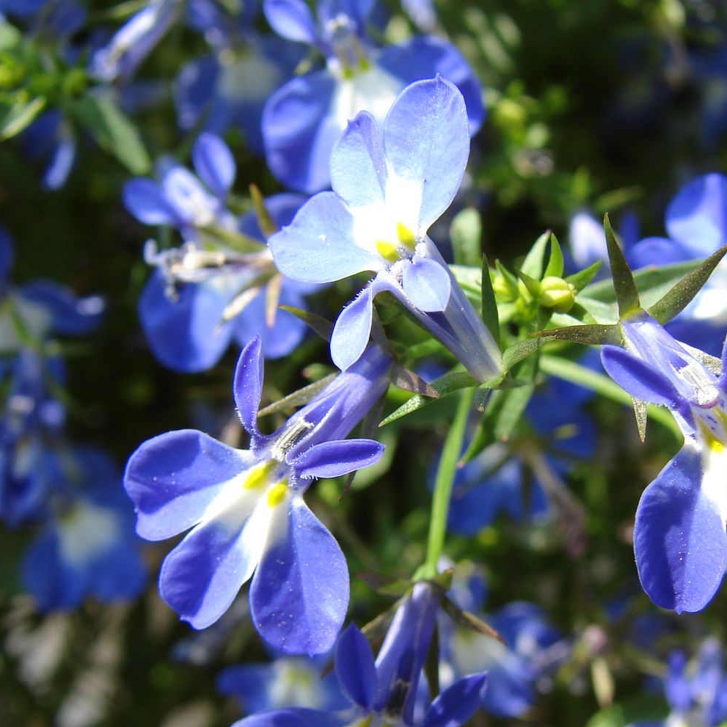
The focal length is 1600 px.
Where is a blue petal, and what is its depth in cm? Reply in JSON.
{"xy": [680, 537], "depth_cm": 9.0}
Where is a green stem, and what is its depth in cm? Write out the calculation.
Pixel: (447, 483)
Edge pixels: (425, 576), (465, 389)
Size in pixels = sqrt((465 - 425)^2 + (576 - 389)^2) = 191 px
Real size: about 1.2 cm
Distance from the camera = focal length * real size / size in pixels = 1600 * 1.2 / 191 = 10.1 cm
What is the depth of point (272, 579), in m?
0.09
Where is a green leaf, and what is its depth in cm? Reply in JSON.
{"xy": [621, 275], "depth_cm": 9.1}
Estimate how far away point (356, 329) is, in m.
0.09
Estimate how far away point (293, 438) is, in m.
0.10
